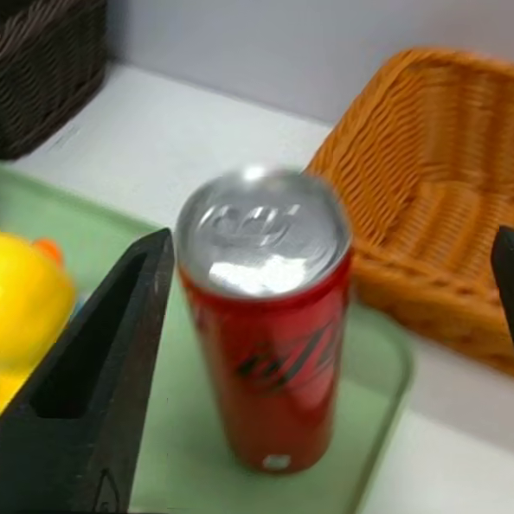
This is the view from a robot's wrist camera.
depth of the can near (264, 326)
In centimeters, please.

16.8 cm from the camera.

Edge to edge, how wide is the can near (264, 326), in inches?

I'd say 1.9 in.

